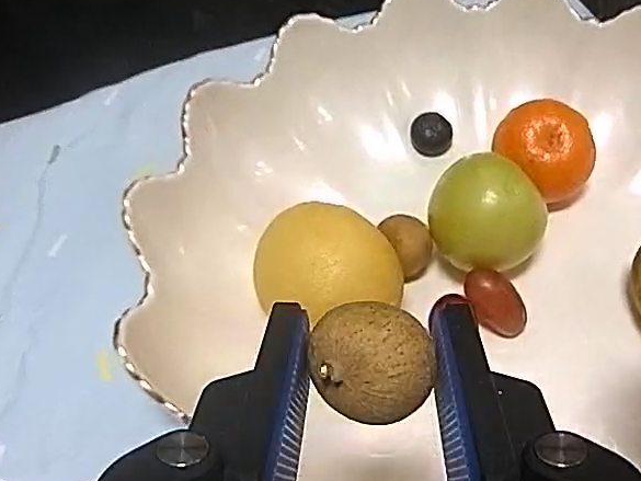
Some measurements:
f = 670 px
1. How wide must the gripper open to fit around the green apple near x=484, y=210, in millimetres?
45mm
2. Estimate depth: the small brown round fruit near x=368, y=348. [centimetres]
10.7cm
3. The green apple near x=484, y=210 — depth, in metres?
0.257m
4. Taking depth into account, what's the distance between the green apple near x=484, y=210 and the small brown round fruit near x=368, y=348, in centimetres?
15.6cm
